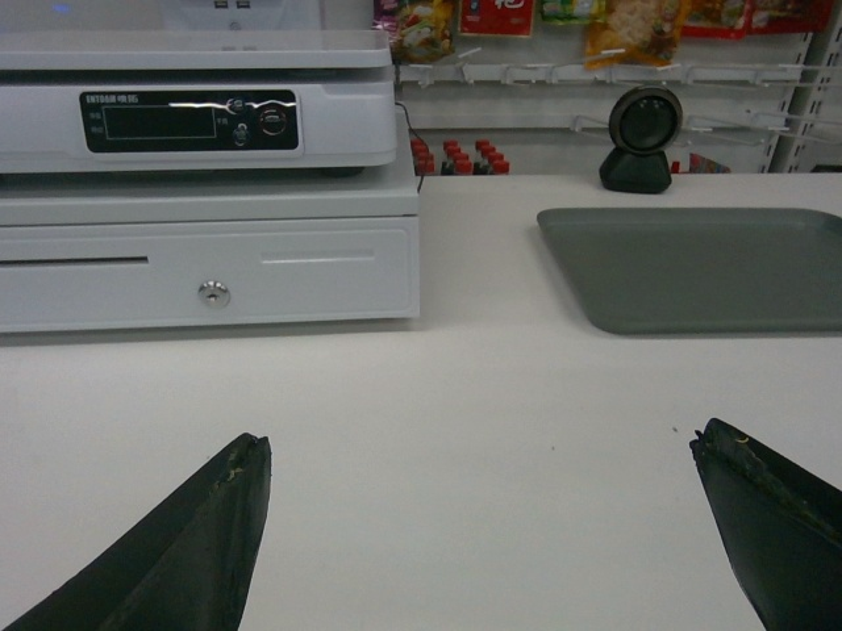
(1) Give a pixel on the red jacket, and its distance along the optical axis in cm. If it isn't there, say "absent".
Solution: absent
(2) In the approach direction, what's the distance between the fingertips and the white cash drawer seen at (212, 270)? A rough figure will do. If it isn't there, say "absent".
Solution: Approximately 27 centimetres.
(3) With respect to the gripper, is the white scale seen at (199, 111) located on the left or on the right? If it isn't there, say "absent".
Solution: Left.
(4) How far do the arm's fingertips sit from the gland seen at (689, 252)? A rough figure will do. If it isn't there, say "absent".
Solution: absent
